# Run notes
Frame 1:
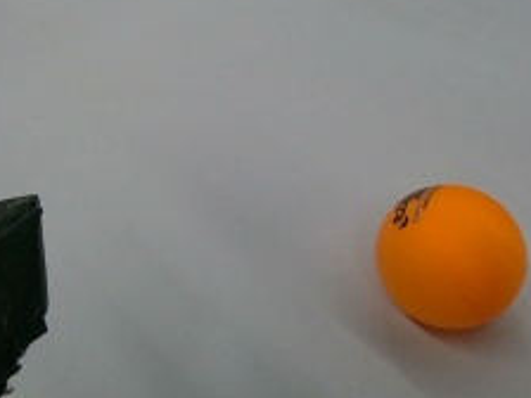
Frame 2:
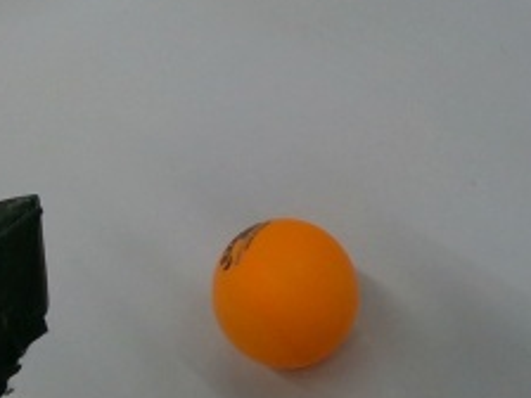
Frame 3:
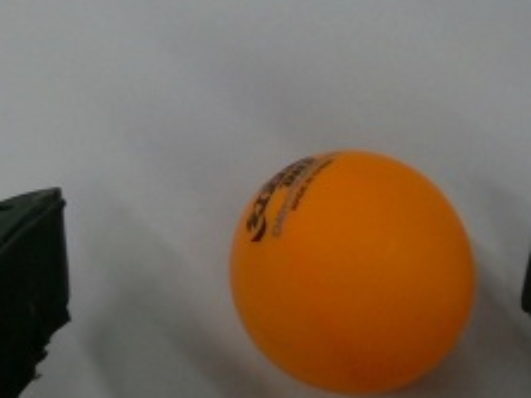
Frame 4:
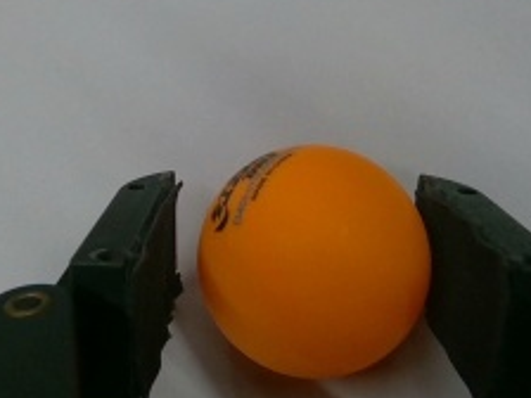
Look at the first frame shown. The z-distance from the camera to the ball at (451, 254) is 13.1 cm.
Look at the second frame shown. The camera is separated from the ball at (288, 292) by 12.7 cm.
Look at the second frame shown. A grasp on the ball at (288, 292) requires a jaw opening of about 3.8 cm.
